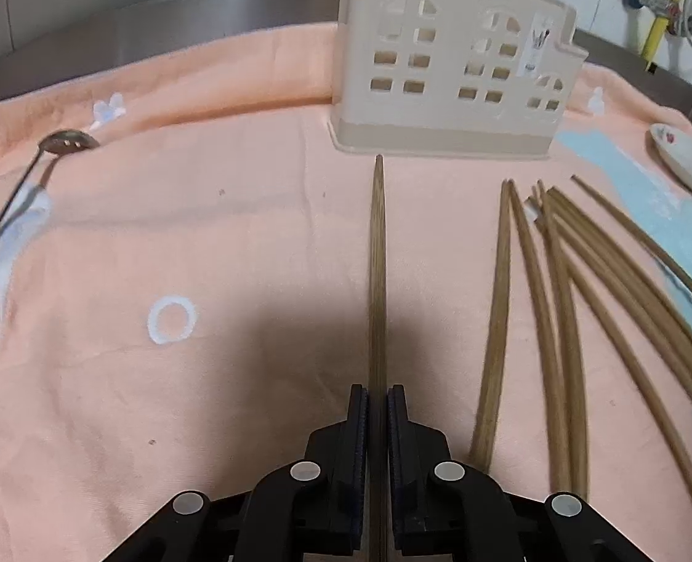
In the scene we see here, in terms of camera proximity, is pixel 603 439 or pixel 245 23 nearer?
pixel 603 439

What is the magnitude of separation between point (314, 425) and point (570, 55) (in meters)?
0.300

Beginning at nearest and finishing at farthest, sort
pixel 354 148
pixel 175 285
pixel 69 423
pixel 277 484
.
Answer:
pixel 277 484
pixel 69 423
pixel 175 285
pixel 354 148

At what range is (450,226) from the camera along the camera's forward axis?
8.40 inches

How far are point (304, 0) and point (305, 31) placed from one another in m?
0.031

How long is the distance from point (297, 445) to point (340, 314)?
0.062 m

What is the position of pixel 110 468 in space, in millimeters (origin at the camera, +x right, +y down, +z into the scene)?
(-92, 69, 111)

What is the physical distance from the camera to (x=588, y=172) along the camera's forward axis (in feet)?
0.954

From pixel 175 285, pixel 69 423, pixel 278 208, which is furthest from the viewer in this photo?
pixel 278 208

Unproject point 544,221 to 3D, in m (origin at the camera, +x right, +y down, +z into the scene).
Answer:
(0.128, -0.040, 0.222)

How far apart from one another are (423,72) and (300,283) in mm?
161

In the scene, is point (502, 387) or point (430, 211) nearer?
point (502, 387)

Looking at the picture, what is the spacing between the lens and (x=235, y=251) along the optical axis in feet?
0.619

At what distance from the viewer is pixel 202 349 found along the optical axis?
0.497 ft

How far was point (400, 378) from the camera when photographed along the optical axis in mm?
148

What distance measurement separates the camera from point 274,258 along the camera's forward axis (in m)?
0.187

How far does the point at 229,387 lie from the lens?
0.141m

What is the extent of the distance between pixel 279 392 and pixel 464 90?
226 mm

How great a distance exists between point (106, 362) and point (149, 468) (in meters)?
0.054

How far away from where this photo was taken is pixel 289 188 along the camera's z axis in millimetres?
227

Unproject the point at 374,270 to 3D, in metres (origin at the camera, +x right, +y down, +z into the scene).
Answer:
(0.014, -0.005, 0.186)

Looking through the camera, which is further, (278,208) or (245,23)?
(245,23)

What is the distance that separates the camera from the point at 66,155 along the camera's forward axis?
227 mm
